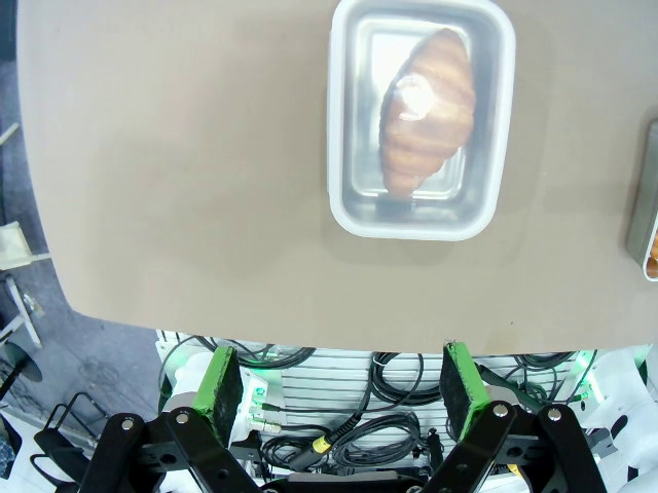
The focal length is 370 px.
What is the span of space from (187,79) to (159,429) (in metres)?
0.31

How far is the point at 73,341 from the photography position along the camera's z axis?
1.79 m

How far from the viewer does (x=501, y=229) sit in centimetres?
34.9

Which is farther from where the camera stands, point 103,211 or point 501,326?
point 501,326

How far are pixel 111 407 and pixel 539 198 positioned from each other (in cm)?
262.5

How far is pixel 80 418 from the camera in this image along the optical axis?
2.19 meters

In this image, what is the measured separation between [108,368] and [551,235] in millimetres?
2245

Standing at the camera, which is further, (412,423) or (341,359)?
(412,423)

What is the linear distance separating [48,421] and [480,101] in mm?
3300

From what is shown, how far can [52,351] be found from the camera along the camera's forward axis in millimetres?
1867

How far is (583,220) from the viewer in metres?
0.34

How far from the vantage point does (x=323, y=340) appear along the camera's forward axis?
43.2 cm

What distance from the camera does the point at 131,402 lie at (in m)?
1.97

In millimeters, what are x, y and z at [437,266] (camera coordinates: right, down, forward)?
(112, 15, 374)

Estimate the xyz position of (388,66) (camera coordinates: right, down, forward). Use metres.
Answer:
(0.050, -0.157, 0.286)

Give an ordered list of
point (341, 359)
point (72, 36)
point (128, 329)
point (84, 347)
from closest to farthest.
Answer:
point (72, 36), point (341, 359), point (128, 329), point (84, 347)

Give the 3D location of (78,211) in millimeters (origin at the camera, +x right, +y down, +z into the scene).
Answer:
(-297, -48, 372)

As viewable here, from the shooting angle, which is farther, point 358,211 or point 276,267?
point 276,267

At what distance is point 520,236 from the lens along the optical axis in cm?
35.1

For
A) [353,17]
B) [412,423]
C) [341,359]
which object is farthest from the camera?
[412,423]

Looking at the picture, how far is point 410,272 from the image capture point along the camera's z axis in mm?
380

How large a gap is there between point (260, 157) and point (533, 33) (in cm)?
27.8

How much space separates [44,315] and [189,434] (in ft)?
7.69
